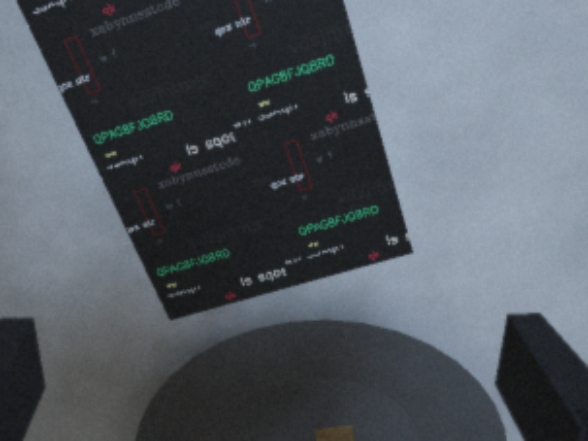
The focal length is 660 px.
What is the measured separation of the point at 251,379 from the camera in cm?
36.0

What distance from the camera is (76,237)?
32.7cm

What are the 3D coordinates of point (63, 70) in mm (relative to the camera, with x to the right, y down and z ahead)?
(-91, -59, 256)

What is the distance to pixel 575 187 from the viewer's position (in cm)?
32.4

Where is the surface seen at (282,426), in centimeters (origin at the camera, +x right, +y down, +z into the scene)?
(-0.7, 11.7, 38.1)

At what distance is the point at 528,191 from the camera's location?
0.324 metres

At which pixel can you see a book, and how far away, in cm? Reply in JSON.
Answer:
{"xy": [218, 82], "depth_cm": 26.1}

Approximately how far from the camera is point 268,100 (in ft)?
0.869

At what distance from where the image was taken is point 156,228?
11.37 inches

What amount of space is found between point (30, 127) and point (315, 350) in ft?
0.591

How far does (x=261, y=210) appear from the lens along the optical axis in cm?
28.7

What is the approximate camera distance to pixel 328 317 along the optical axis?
13.91 inches
